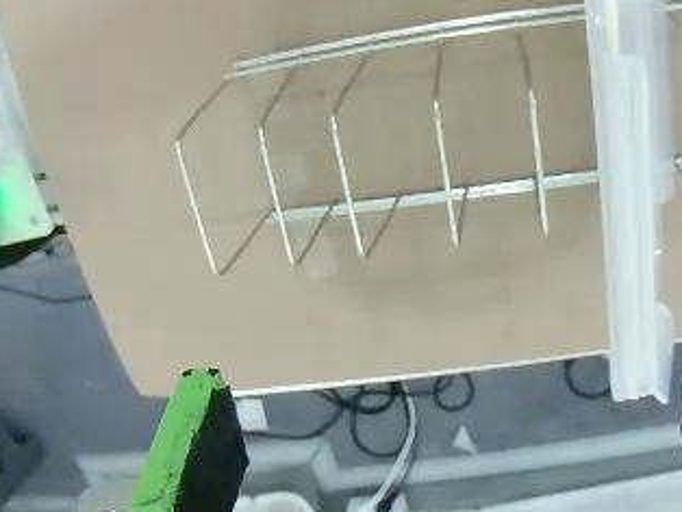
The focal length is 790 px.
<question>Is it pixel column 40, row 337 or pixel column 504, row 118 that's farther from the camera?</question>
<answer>Pixel column 40, row 337</answer>
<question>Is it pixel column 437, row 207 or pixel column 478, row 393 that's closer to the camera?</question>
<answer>Pixel column 437, row 207</answer>
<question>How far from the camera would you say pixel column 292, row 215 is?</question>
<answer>44.1 centimetres</answer>
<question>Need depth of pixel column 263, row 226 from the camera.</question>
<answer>44.9 centimetres</answer>
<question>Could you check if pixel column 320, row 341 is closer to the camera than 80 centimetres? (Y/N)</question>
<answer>Y</answer>
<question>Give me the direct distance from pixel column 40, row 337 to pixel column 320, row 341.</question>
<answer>139.0 centimetres</answer>
